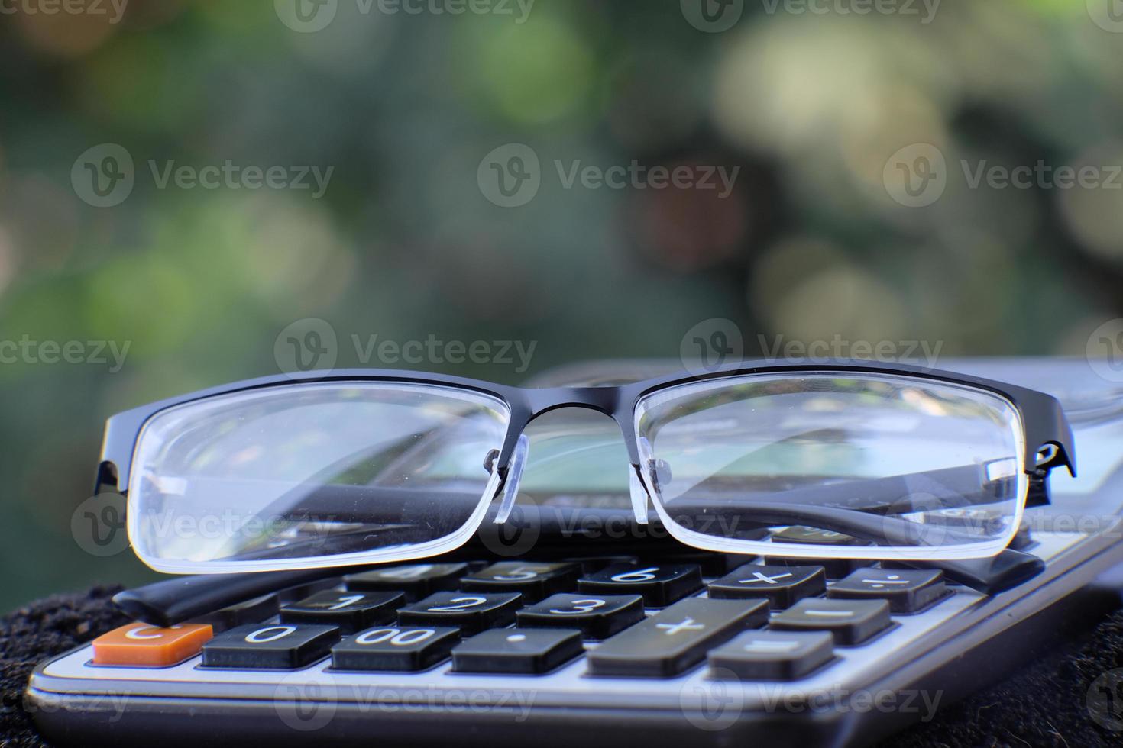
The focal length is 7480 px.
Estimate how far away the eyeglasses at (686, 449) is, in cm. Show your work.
Opposite edges: (97, 474), (1073, 455)
True size ≈ 13.2 cm
Apparent size = √((1073 − 97)² + (474 − 455)²) = 976 px
Depth = focal length × true size ÷ apparent size = 7480 × 13.2 ÷ 976 = 101.2 cm
